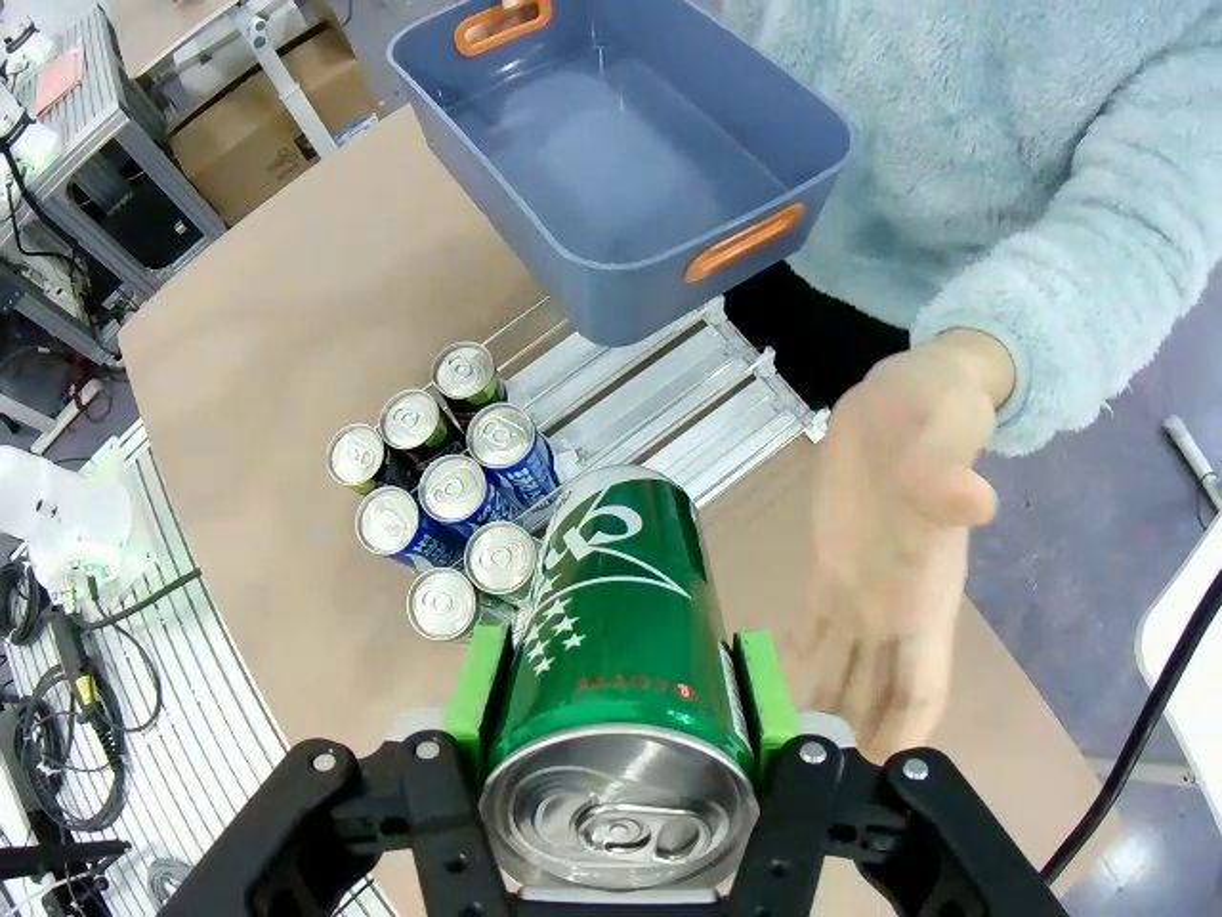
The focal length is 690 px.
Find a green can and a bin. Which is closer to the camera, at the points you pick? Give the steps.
Green can: pixel (621, 660), depth ≈ 11.2 cm
Bin: pixel (621, 144), depth ≈ 45.3 cm
Depths: 11.2 < 45.3
Answer: green can
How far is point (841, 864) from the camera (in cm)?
51.4
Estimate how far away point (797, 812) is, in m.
0.088
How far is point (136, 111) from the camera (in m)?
1.351
